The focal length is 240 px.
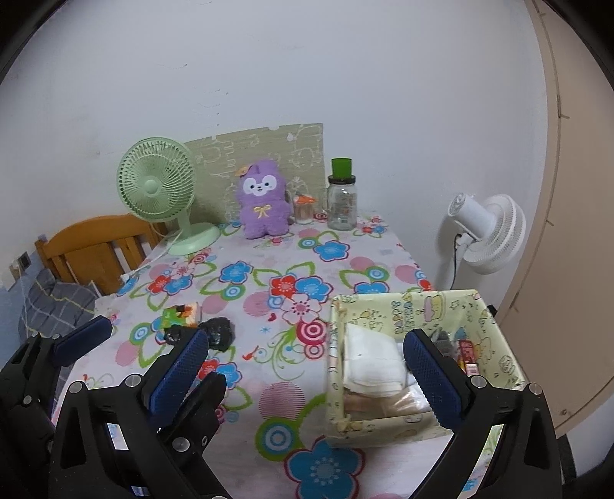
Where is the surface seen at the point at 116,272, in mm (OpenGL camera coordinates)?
(-801, -39, -772)

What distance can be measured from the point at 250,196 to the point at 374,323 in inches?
18.26

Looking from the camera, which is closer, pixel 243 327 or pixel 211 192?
pixel 243 327

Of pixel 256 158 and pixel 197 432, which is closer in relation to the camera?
pixel 197 432

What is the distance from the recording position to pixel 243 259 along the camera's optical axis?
536 millimetres

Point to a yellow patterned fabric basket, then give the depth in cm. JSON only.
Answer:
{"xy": [495, 338], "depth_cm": 18.9}

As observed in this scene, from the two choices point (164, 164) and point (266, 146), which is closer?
point (164, 164)

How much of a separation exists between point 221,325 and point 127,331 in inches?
8.87

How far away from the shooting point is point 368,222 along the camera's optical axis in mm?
655

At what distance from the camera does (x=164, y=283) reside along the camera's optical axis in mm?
475

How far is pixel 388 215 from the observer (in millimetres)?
757

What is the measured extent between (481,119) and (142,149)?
1.04 metres

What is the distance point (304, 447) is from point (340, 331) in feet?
0.47

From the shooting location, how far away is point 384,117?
0.58 meters

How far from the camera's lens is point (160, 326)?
1.100 feet

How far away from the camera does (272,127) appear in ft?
1.95

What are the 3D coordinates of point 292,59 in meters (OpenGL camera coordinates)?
(-0.035, 0.567, -0.477)

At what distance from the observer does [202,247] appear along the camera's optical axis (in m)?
0.60
